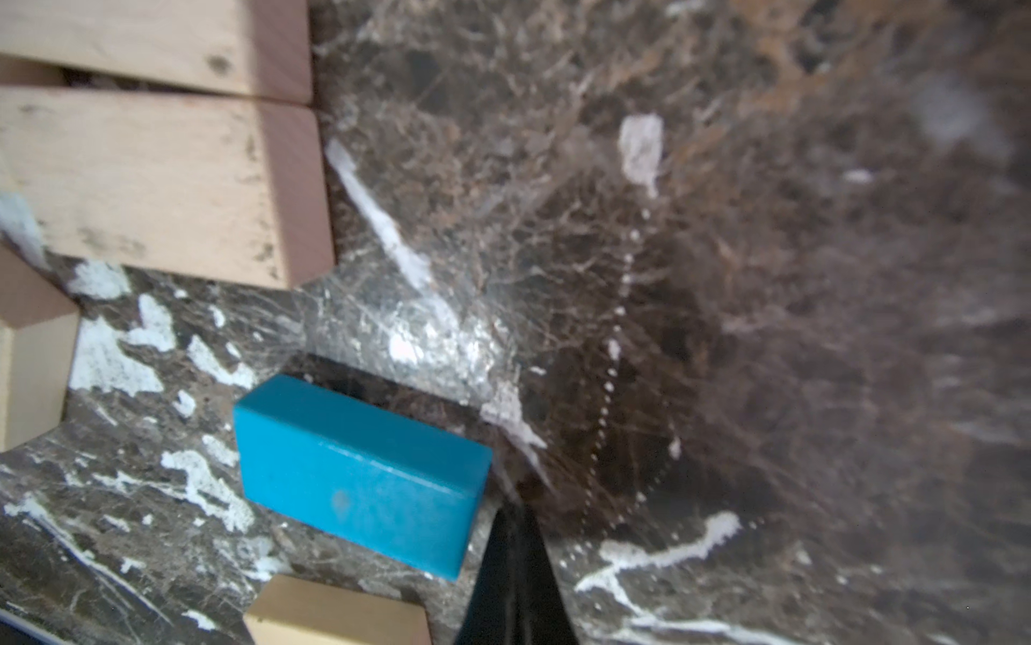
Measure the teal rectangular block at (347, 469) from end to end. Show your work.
Actual size ~ 5.9 cm
Edge pixels: (235, 429), (474, 515)
Size in the image = sqrt((474 - 235)**2 + (515 - 429)**2) = 254 px
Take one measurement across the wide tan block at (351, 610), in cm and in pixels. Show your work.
Actual size ~ 6.0 cm
Edge pixels: (248, 610), (423, 610)
Size in the image = 423 - 248 = 175 px
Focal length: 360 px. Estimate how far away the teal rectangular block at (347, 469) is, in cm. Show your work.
Depth = focal length * actual size / size in the image = 360 * 5.9 / 254 = 8.4 cm
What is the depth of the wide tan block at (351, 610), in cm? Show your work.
Depth = focal length * actual size / size in the image = 360 * 6.0 / 175 = 12.3 cm
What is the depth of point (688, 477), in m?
0.082
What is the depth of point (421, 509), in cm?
8.1
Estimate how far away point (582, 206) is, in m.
0.066
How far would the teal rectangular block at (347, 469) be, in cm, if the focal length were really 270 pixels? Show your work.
Depth = focal length * actual size / size in the image = 270 * 5.9 / 254 = 6.3 cm
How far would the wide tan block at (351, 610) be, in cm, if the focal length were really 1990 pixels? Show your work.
Depth = focal length * actual size / size in the image = 1990 * 6.0 / 175 = 68.2 cm
